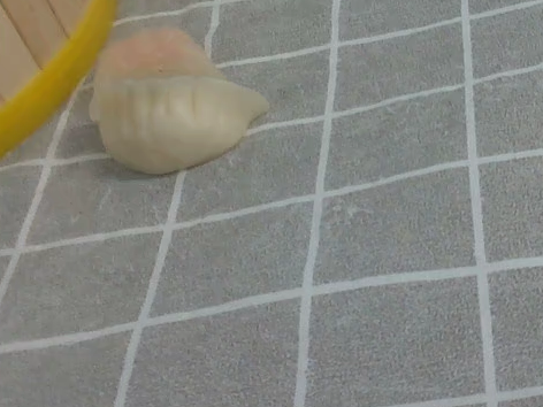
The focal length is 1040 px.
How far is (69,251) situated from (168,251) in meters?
0.03

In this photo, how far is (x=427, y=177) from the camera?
31.0 centimetres

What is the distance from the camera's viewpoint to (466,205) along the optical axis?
0.30 meters

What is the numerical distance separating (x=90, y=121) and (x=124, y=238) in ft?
0.22

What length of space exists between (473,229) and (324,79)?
9.8 centimetres

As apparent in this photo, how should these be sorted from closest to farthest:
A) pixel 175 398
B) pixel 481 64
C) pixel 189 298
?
pixel 175 398 < pixel 189 298 < pixel 481 64

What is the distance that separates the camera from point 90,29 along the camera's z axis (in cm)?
41.1

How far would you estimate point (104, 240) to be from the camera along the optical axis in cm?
33.9

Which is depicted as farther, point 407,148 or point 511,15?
point 511,15

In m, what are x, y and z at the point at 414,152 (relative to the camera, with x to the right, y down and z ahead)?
(0.044, -0.016, 0.320)

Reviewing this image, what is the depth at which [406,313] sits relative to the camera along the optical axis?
0.909ft

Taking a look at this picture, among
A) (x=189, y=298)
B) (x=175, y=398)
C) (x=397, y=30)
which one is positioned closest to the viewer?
(x=175, y=398)

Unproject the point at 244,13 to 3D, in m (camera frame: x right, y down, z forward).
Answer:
(-0.010, -0.073, 0.407)

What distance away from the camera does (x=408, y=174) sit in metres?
0.31

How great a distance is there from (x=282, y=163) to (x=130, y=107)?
0.05 metres

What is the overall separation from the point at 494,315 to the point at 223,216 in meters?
0.10

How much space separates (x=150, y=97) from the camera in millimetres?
343

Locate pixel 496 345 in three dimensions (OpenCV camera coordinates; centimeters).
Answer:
(5.6, 3.6, 26.0)

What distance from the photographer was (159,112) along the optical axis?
0.34 meters

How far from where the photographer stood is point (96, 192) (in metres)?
0.36

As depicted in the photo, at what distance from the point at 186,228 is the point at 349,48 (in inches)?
3.60

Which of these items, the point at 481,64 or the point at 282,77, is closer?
the point at 481,64

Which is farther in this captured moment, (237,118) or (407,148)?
(237,118)
